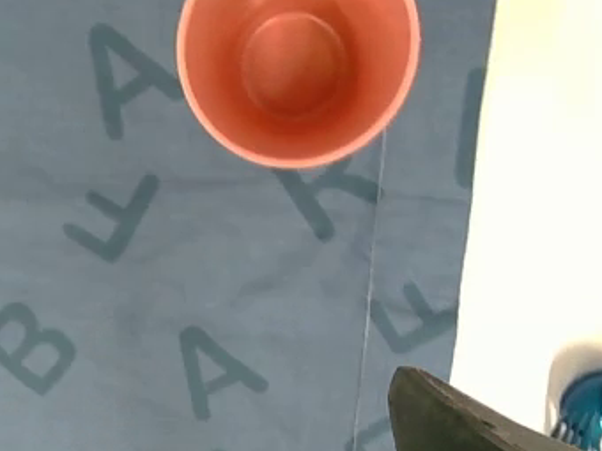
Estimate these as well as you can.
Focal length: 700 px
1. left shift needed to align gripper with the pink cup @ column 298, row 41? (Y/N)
N.
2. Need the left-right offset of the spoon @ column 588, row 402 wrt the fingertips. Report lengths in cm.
Right 21.7 cm.
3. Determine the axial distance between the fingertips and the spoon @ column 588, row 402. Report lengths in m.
~0.109 m.
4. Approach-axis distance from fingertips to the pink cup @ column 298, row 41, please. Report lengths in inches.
~10.0 in.
